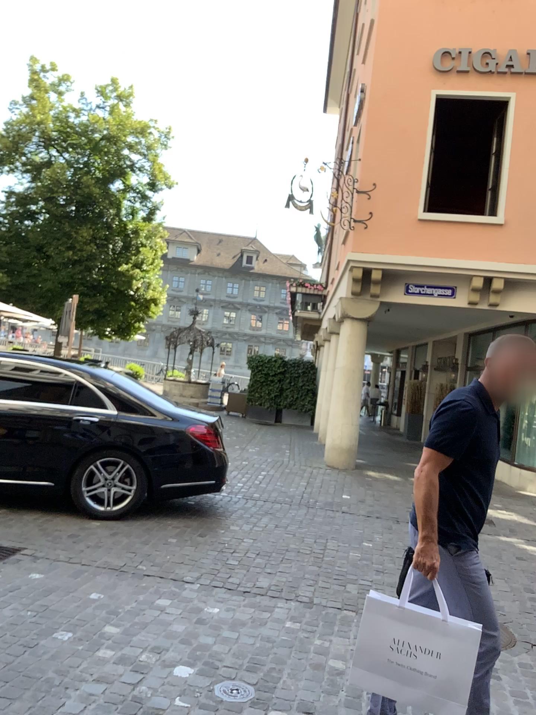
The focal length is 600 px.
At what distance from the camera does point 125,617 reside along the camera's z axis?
3.54m

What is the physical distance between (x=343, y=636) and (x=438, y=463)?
1.74m

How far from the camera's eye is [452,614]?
2.29 meters

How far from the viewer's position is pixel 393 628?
2205mm

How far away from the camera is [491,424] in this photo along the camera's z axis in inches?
96.7

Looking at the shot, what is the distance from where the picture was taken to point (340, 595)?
425 centimetres

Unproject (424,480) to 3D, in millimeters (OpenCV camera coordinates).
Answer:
(604, 486, 2332)

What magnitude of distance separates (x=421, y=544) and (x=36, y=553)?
3358mm

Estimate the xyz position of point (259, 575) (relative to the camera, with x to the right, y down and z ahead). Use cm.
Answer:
(-7, 166, 453)

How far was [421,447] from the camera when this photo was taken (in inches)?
92.5

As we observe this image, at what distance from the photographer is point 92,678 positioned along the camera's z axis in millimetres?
2791

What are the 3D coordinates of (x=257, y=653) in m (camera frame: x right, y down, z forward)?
(-0.07, 1.62, 3.25)

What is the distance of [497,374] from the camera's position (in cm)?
239

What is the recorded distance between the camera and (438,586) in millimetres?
2303
